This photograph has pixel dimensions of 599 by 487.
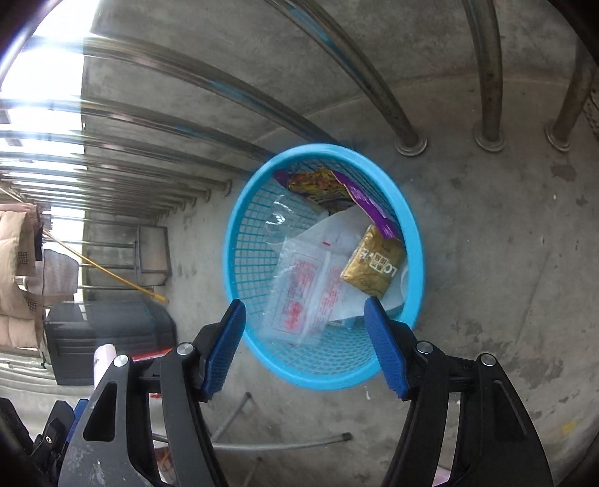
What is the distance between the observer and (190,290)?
2.946ft

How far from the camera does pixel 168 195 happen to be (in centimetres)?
82.2

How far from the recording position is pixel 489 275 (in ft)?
0.870

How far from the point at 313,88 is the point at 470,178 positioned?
1.104 ft

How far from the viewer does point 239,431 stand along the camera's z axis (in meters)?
0.660

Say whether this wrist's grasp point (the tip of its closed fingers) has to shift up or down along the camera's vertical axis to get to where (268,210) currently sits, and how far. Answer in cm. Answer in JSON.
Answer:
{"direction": "up", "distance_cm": 8.9}

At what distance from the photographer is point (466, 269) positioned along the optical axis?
29.1 centimetres

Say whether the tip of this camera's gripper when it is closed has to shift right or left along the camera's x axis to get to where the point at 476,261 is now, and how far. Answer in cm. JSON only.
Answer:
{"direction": "right", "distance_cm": 25.9}

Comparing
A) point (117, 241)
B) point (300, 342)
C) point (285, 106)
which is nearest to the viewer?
point (300, 342)

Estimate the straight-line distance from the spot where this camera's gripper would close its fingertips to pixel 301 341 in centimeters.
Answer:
16.4

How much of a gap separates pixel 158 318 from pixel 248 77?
118.8 centimetres

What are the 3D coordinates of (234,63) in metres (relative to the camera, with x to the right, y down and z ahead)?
(-0.128, -0.326, 0.300)

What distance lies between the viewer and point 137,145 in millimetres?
378

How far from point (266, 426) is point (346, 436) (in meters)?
0.308

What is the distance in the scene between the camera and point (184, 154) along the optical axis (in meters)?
0.473

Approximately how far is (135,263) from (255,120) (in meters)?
1.408

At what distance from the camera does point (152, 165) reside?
21.38 inches

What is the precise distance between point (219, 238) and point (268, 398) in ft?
1.748

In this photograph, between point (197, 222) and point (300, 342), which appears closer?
point (300, 342)

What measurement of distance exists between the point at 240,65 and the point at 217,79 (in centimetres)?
12.2

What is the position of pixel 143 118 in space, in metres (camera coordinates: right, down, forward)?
(-0.276, -0.217, 0.275)

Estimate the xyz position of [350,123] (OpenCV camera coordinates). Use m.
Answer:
(0.094, -0.256, 0.427)

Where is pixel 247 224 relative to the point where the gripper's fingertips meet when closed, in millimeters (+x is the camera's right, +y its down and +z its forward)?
(-89, -70, 207)

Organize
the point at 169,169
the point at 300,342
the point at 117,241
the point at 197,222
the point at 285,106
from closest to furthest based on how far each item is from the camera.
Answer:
the point at 300,342
the point at 285,106
the point at 169,169
the point at 197,222
the point at 117,241

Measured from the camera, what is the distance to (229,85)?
0.252 meters

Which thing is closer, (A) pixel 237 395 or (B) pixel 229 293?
(B) pixel 229 293
